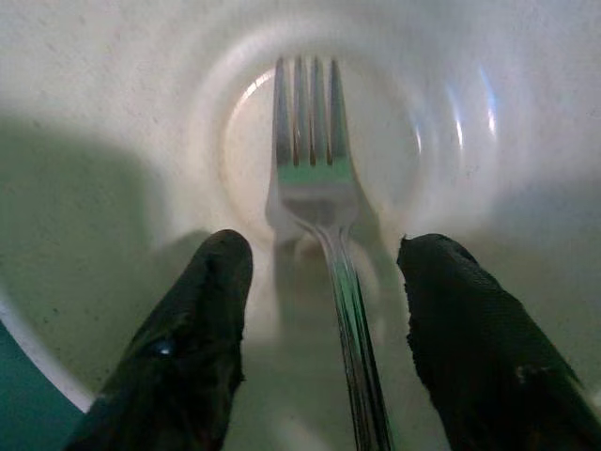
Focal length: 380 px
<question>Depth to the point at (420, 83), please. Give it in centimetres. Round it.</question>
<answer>13 centimetres</answer>
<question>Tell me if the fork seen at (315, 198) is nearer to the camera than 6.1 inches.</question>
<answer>yes</answer>
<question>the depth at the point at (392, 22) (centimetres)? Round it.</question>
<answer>12 centimetres</answer>
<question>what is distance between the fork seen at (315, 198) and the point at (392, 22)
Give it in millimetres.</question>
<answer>60 millimetres</answer>
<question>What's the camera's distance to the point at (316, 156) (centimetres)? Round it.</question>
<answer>13 centimetres</answer>
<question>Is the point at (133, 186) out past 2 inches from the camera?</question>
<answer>yes</answer>
